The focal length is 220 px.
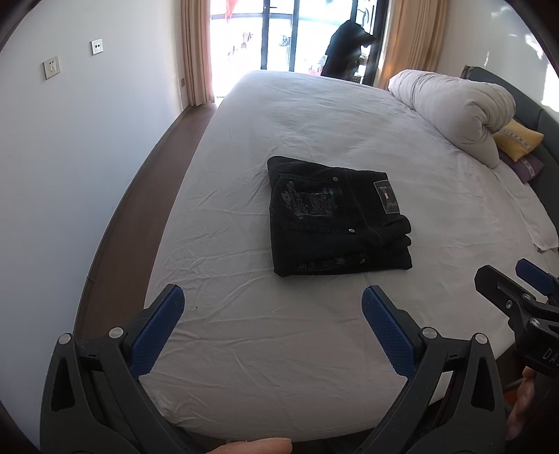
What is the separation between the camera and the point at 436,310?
304 millimetres

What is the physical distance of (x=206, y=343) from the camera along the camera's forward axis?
27.2 centimetres

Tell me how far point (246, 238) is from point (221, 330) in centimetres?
16.7

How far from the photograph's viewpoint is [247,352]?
0.882 feet

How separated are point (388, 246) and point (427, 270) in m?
0.120

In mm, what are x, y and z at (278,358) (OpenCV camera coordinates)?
(8, 183, 265)

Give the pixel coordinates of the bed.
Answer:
[314,122]

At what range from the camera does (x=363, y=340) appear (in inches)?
10.91

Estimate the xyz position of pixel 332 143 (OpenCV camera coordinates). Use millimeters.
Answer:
(190, -269, 636)

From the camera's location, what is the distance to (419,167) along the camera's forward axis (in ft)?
2.032

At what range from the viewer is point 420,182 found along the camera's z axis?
55.7cm

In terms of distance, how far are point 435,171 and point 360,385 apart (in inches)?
29.89

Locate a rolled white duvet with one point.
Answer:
(454, 112)

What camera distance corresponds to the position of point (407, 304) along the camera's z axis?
315 millimetres

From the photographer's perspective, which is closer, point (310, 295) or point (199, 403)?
point (199, 403)

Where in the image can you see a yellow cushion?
(519, 140)

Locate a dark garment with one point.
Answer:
(348,49)

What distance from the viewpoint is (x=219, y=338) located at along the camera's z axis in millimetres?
278

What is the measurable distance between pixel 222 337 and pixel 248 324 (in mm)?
44

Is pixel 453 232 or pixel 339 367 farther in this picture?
pixel 453 232
